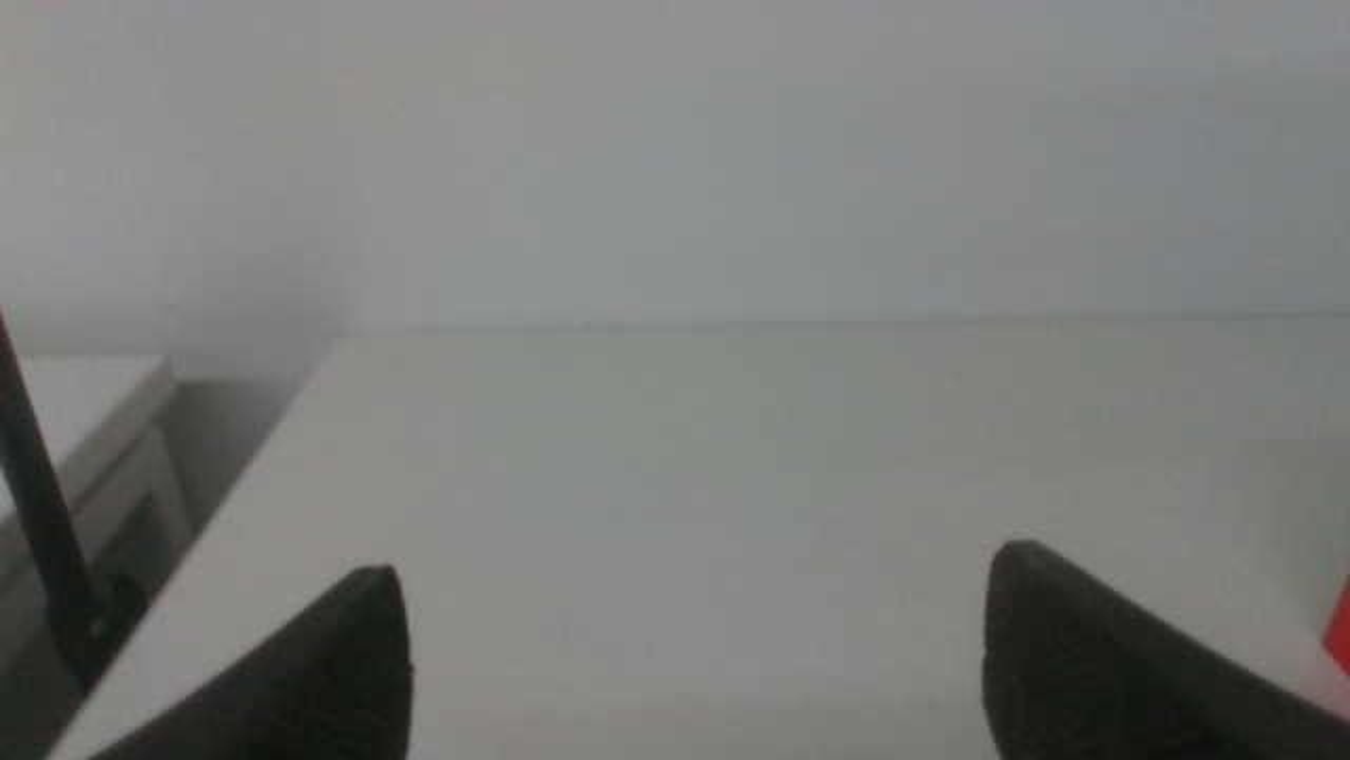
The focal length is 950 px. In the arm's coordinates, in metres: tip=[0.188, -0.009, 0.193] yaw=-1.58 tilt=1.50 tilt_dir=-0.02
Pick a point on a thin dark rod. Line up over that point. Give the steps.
Thin dark rod: at (47, 530)
Where the gripper would land: below the image
Offset right in the image ≈ -0.292 m
Offset up in the image ≈ 0.279 m
Image right, in the arm's axes = (cos(yaw), sin(yaw)) = (cos(-1.58), sin(-1.58)) = (-0.009, -1.000)
Image up, in the arm's axes = (-sin(yaw), cos(yaw)) = (1.000, -0.009)
Move = offset right × image right + offset up × image up = -0.292 × (-0.009, -1.000) + 0.279 × (1.000, -0.009) = (0.282, 0.289) m
Goal = tip + move = (0.188, -0.009) + (0.282, 0.289) = (0.470, 0.280) m
Distance to move = √(0.282² + 0.289²) = 0.404 m
Lined up before moving (within 0.02 m)? 0.404 ≥ 0.02, so no
